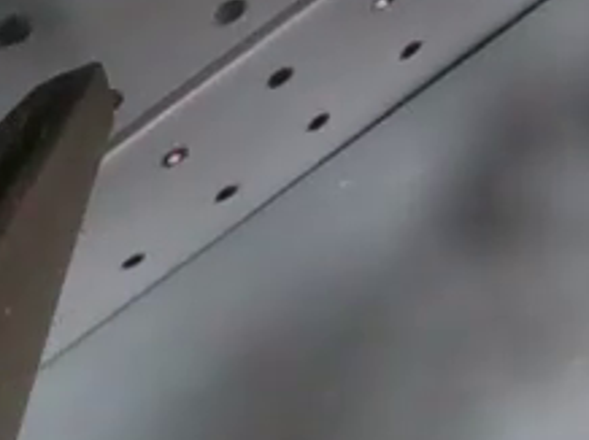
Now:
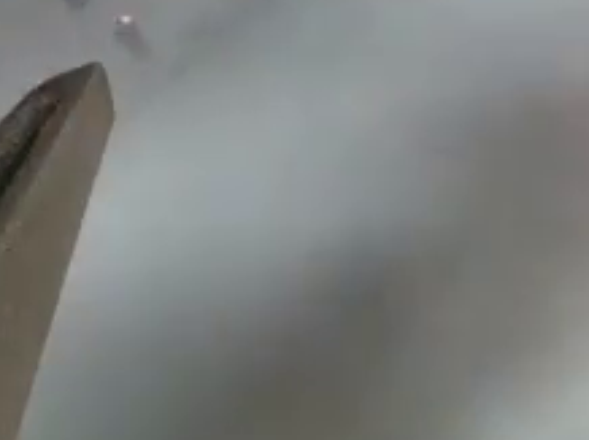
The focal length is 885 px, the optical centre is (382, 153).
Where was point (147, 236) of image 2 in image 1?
[232, 409]
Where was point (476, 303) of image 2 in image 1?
out of view
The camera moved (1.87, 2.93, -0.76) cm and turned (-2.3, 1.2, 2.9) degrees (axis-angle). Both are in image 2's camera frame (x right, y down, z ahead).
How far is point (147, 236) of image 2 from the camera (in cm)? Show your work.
In image 1: (232, 409)
Lens distortion: small
Corrected for the turn = (232, 409) rotated by (2.3, -1.2, -2.9) degrees = (227, 379)
Shift in y = 379 − 236 = 143 px
Pixels from centre = 379 − 153 = 226 px
Depth = (focal length × move down − pixels from centre × move ahead) ÷ shift = (885 × 2.93 − 226 × (-0.76)) ÷ 143 = (2593.05 − (-171.76)) ÷ 143 = 2764.81 ÷ 143 = 19.3 cm
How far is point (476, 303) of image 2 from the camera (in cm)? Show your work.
In image 1: out of view, so can't triangulate
Depth ≈ 17.4 cm
